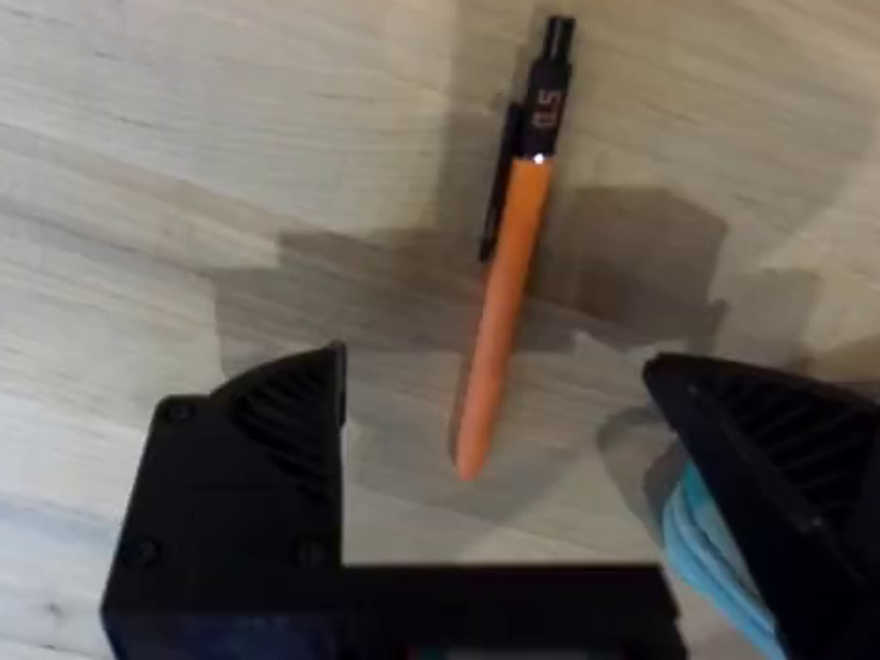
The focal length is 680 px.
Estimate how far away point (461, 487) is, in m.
0.24
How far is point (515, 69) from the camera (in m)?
0.17
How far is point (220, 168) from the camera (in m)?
0.19
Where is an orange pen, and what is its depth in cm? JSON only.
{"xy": [532, 118], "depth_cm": 17.1}
